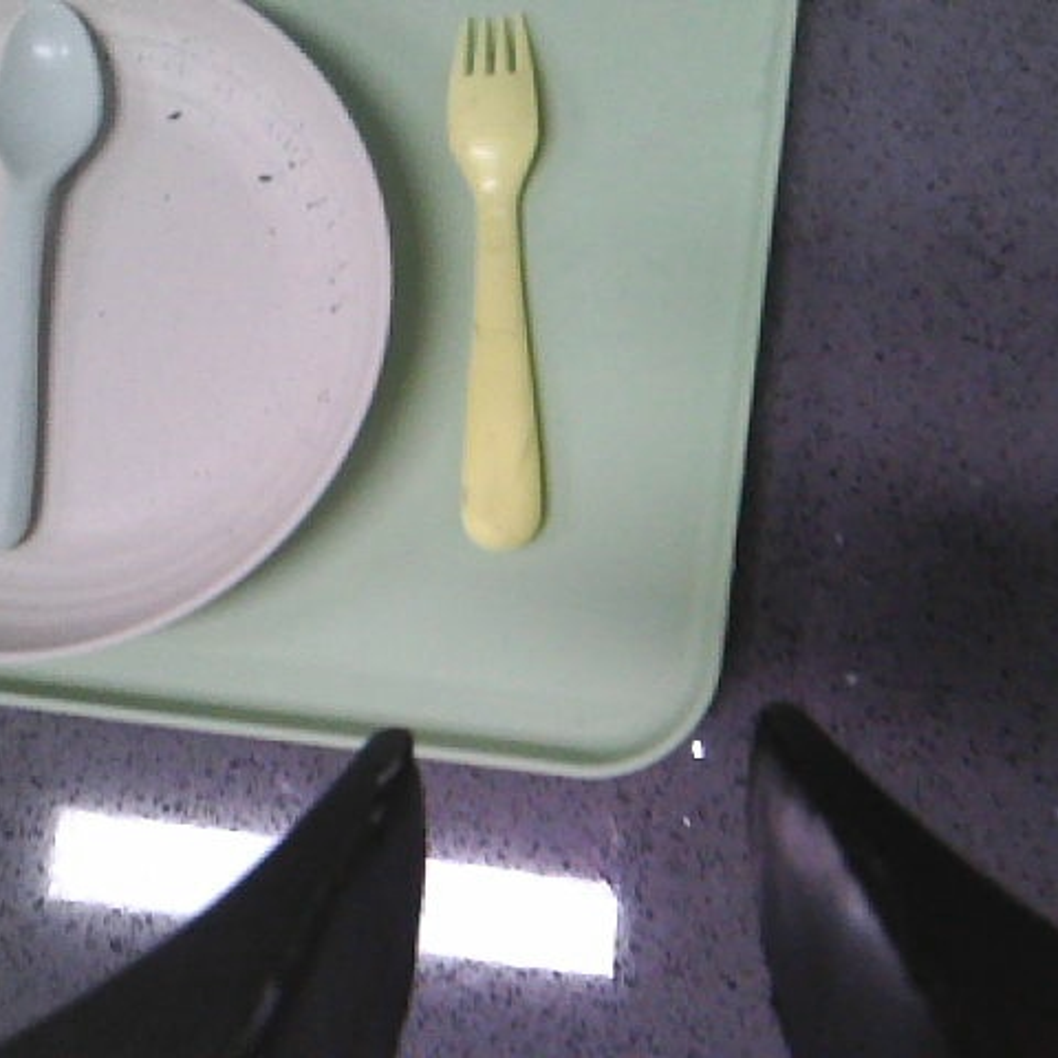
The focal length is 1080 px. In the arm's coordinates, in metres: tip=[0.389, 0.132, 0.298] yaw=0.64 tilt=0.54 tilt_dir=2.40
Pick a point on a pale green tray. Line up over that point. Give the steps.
Pale green tray: at (560, 655)
Spot straight below the gripper: (672, 732)
Error right in the picture ≈ -0.030 m
Error up in the picture ≈ 0.020 m
Picture right, in the arm's axes = (cos(yaw), sin(yaw)) = (cos(0.64), sin(0.64)) = (0.802, 0.597)
Picture up, in the arm's axes = (-sin(yaw), cos(yaw)) = (-0.597, 0.802)
Move = error right × picture right + error up × picture up = -0.030 × (0.802, 0.597) + 0.020 × (-0.597, 0.802) = (-0.036, -0.002) m
New position = tip + move = (0.389, 0.132) + (-0.036, -0.002) = (0.353, 0.130) m
Length of the move = √((-0.036)² + (-0.002)²) = 0.036 m
Lined up to begin with (within 0.02 m)? 0.036 ≥ 0.02, so no
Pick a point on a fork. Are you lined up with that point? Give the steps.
Fork: at (490, 78)
Spot straight below the gripper: (672, 732)
Error right in the picture ≈ -0.045 m
Error up in the picture ≈ 0.183 m
Picture right, in the arm's axes = (cos(yaw), sin(yaw)) = (cos(0.64), sin(0.64)) = (0.802, 0.597)
Picture up, in the arm's axes = (-sin(yaw), cos(yaw)) = (-0.597, 0.802)
Move = error right × picture right + error up × picture up = -0.045 × (0.802, 0.597) + 0.183 × (-0.597, 0.802) = (-0.145, 0.120) m
New position = tip + move = (0.389, 0.132) + (-0.145, 0.120) = (0.244, 0.252) m
Length of the move = √((-0.145)² + 0.120²) = 0.188 m
Lined up (within 0.02 m)? 0.188 ≥ 0.02, so no
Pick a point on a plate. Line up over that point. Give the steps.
Plate: at (221, 263)
Spot straight below the gripper: (672, 732)
Error right in the picture ≈ -0.125 m
Error up in the picture ≈ 0.134 m
Picture right, in the arm's axes = (cos(yaw), sin(yaw)) = (cos(0.64), sin(0.64)) = (0.802, 0.597)
Picture up, in the arm's axes = (-sin(yaw), cos(yaw)) = (-0.597, 0.802)
Move = error right × picture right + error up × picture up = -0.125 × (0.802, 0.597) + 0.134 × (-0.597, 0.802) = (-0.180, 0.033) m
New position = tip + move = (0.389, 0.132) + (-0.180, 0.033) = (0.209, 0.165) m
Length of the move = √((-0.180)² + 0.033²) = 0.183 m
Lined up to begin with (within 0.02 m)? 0.183 ≥ 0.02, so no
